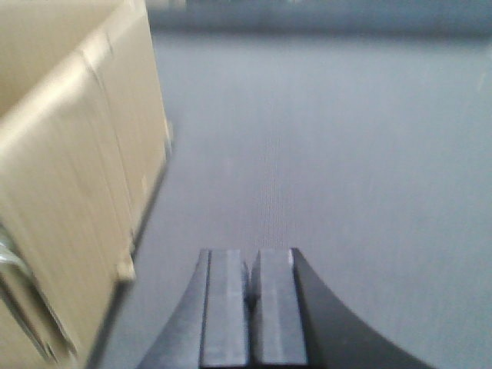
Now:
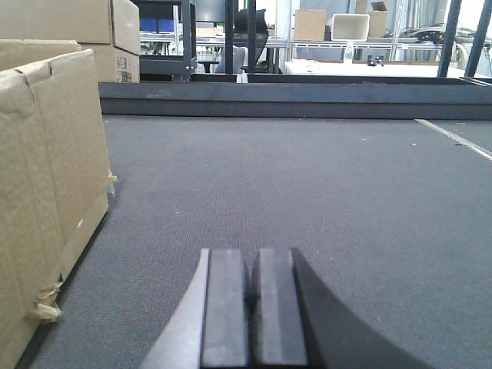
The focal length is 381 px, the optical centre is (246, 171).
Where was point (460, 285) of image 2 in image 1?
out of view
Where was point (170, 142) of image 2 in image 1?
[219, 72]
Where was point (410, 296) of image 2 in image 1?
[450, 269]
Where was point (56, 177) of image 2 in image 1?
[122, 155]
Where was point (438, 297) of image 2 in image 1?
[478, 272]
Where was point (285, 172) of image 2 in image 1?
[337, 114]
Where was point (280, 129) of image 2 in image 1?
[335, 54]
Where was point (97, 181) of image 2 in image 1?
[155, 137]
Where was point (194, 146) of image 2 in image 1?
[243, 77]
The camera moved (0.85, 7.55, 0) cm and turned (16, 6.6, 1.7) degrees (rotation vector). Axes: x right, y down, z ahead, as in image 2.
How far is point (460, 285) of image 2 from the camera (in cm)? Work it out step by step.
Same point in image 1: out of view, so can't triangulate
Depth ≈ 36.1 cm
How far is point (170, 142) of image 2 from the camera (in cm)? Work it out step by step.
Same point in image 1: (219, 72)
Lens distortion: small
Corrected for the turn = (219, 72) rotated by (-16, -6.6, -1.7) degrees = (174, 181)
Shift in y = 181 - 142 = 39 px
Pixels from centre = 181 - 171 = 10 px
Depth = (focal length × move down - pixels from centre × move ahead) / shift = (381 × 7.55 - 10 × 0) / 39 = (2876.55 - 0) / 39 = 2876.55 / 39 = 73.8 cm
